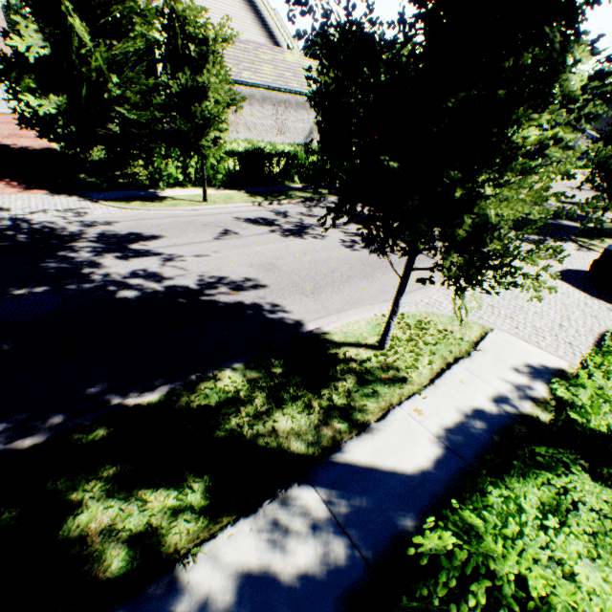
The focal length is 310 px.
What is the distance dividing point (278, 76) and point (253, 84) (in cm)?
238

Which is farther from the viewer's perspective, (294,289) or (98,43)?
(98,43)

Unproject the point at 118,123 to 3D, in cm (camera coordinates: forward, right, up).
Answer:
(1311, -805, 780)

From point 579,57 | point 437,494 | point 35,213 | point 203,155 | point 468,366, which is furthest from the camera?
point 203,155

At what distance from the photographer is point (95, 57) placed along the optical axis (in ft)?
35.5

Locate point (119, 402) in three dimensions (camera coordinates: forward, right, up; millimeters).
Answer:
(4176, -2551, -1311)

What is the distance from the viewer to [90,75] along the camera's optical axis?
11.4m

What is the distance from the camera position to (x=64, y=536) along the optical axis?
2758 millimetres

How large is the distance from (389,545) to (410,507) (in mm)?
477

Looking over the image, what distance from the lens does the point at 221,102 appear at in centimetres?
1055

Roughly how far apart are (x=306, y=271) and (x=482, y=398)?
5083 millimetres

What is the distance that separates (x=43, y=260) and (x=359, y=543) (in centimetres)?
873

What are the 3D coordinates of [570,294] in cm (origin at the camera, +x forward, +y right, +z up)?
(873, 754, 34)

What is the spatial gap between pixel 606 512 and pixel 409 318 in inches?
172

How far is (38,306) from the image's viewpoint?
18.9 feet

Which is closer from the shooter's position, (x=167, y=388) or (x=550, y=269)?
(x=167, y=388)

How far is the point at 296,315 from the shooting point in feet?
21.2

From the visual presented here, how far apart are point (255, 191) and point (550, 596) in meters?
16.3

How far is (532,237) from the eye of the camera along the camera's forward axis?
13.8 m

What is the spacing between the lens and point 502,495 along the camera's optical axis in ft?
7.93

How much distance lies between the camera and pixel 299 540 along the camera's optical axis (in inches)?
115

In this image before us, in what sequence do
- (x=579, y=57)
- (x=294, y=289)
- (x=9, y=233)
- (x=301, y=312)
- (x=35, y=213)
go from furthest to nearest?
(x=35, y=213) → (x=9, y=233) → (x=294, y=289) → (x=301, y=312) → (x=579, y=57)

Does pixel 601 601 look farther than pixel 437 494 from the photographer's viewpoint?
No
